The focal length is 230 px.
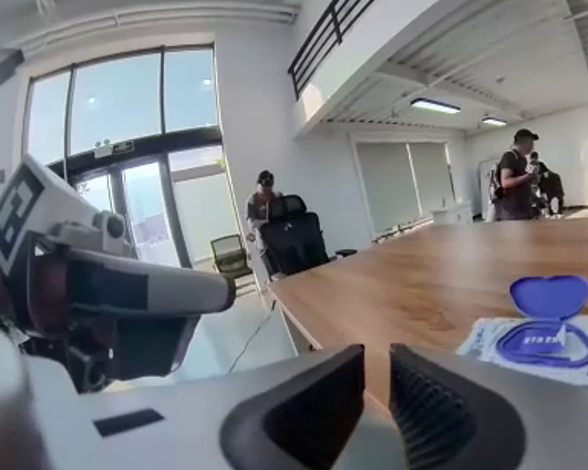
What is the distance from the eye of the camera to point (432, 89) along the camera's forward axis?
2.782 metres

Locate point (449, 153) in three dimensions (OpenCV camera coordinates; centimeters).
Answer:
(401.0, -225.3, 498.9)

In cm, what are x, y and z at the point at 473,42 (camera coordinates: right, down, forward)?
(182.5, -227.4, 159.6)

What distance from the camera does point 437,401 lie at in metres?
0.055

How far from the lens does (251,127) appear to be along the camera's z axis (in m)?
3.867

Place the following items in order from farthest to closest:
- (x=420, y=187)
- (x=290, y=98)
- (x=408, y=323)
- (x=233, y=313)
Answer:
(x=420, y=187)
(x=290, y=98)
(x=233, y=313)
(x=408, y=323)

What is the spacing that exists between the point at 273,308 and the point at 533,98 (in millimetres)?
6228

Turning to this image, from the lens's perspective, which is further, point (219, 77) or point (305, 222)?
point (219, 77)

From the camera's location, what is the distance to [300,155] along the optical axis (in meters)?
4.106

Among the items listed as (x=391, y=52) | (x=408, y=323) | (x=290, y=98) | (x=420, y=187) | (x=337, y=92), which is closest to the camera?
(x=408, y=323)

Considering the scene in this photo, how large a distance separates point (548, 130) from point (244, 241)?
6.882 metres

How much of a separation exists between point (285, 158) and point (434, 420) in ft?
13.844

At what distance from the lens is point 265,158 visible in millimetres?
3944

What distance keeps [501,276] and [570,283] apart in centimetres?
22.4

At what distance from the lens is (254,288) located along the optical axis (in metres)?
4.117

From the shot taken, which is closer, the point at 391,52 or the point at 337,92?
the point at 391,52

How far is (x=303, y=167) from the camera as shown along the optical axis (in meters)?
4.125

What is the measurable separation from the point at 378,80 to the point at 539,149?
4461mm

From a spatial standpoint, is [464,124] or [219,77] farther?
[464,124]

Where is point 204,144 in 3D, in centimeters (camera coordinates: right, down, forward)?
(-156.6, -148.4, 390.2)

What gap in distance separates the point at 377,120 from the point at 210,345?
4.877 metres

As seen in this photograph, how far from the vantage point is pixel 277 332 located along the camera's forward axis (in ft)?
8.218

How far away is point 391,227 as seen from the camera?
4697mm
